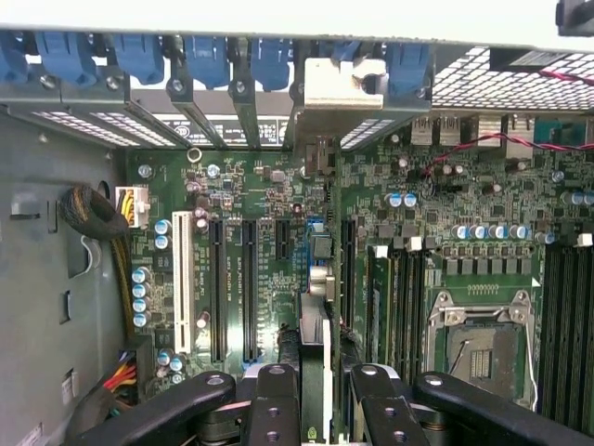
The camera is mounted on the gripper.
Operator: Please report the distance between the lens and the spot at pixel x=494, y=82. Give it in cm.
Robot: 15.5 cm
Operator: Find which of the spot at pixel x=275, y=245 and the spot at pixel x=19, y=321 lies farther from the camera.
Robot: The spot at pixel x=275, y=245
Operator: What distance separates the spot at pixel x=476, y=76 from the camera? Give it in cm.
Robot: 15.0 cm
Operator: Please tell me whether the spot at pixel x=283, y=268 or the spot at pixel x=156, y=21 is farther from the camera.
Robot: The spot at pixel x=283, y=268
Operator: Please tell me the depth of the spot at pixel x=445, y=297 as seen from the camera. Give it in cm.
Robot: 24.3 cm
